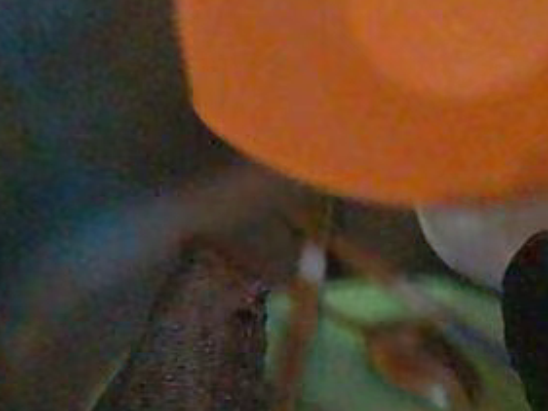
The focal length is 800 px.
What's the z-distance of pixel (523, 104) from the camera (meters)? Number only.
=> 0.289
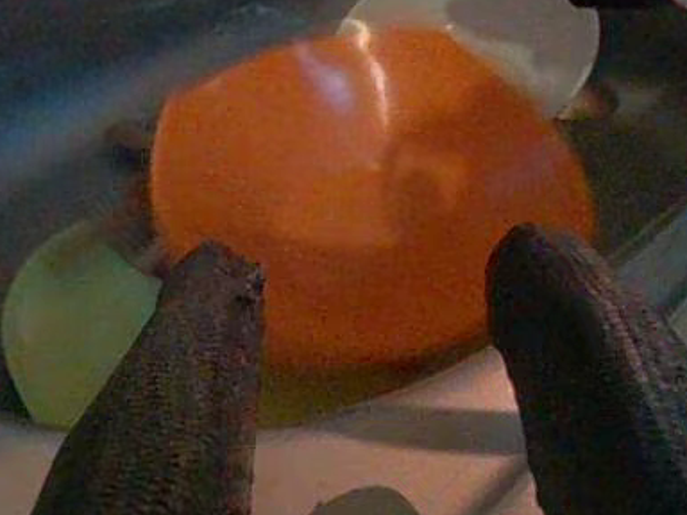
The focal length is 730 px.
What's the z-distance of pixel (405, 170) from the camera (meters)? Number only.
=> 0.359
